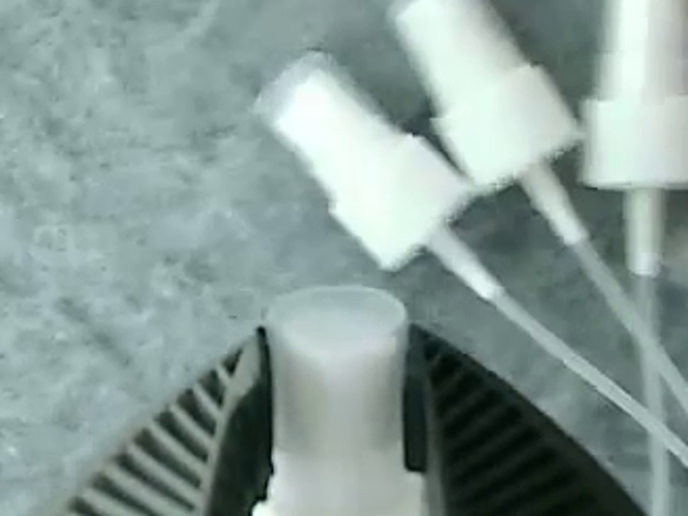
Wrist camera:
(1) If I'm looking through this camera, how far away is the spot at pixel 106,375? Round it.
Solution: 21 centimeters
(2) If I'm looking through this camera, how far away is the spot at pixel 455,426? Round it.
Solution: 12 centimeters
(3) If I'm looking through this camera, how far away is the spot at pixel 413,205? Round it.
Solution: 18 centimeters
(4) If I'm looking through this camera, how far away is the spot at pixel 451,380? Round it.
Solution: 13 centimeters
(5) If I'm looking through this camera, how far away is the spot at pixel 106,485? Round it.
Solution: 10 centimeters
